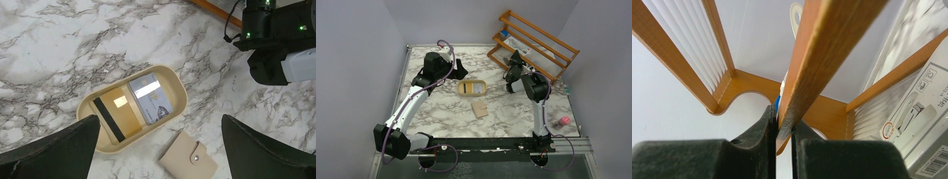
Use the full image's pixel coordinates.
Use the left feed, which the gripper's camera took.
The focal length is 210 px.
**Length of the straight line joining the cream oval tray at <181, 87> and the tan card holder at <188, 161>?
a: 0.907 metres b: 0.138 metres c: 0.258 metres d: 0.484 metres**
b

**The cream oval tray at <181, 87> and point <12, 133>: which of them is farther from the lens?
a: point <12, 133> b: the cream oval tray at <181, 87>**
b

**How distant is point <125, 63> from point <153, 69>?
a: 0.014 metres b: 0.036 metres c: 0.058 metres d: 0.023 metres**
c

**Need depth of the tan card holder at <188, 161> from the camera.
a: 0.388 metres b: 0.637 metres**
a

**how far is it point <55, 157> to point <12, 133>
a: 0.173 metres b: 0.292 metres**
b

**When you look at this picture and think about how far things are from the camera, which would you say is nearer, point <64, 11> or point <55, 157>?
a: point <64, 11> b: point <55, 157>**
b

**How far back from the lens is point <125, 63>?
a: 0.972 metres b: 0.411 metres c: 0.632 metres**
b

